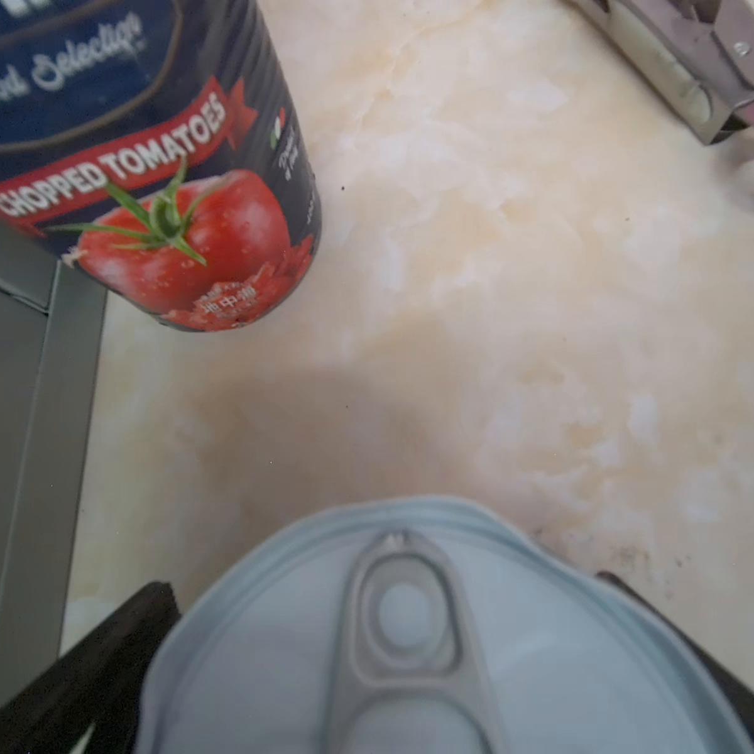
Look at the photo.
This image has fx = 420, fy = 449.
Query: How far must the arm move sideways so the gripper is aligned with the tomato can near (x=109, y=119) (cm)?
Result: left 4.4
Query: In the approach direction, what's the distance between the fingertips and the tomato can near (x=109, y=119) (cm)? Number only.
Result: 1.9
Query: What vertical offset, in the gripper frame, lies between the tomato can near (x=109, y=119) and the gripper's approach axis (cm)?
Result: up 8.9
